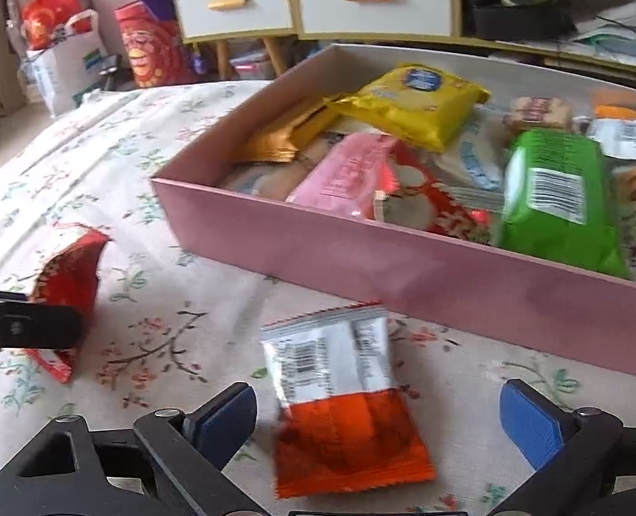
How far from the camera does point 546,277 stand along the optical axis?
0.443 feet

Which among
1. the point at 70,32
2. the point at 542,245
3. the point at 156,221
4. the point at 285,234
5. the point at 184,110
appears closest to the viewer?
the point at 542,245

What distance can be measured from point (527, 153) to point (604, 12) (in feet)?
2.81

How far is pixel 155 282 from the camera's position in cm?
21.9

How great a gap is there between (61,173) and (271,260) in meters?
0.26

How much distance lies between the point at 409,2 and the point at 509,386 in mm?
961

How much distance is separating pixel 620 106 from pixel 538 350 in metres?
0.20

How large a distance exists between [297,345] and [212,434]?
63mm

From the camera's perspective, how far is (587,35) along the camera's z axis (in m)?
0.72

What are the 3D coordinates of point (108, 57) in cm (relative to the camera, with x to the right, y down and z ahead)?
(-81.9, -75.9, 150.7)

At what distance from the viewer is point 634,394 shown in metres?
0.14

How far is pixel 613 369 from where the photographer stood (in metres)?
0.14

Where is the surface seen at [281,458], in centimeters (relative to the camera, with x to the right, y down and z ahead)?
(-1.3, 6.4, 13.8)

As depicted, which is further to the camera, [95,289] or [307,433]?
[95,289]

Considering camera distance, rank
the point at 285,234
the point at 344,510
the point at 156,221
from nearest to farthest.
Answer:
the point at 344,510 → the point at 285,234 → the point at 156,221

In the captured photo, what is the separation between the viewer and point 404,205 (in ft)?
0.53

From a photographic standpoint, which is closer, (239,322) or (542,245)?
(542,245)

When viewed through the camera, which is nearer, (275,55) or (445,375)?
(445,375)

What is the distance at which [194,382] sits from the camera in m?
0.17

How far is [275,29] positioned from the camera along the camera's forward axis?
1.05 m

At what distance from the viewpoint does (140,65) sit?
1.36m

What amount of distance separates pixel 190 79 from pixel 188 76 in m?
0.01

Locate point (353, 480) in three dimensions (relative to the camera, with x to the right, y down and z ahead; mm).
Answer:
(9, 68, 129)
